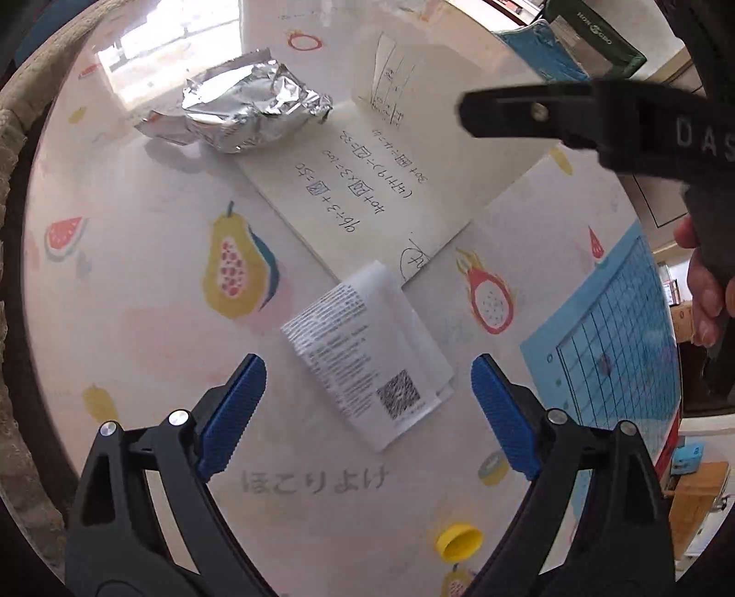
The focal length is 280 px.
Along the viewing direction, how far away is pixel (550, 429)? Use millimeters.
around 62 mm
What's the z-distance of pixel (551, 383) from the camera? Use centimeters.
around 17 cm
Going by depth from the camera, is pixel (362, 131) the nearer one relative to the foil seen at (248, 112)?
no
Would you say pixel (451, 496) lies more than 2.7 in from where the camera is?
yes
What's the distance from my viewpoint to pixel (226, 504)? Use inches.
around 4 in
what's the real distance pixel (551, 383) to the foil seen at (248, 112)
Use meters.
around 0.27 m
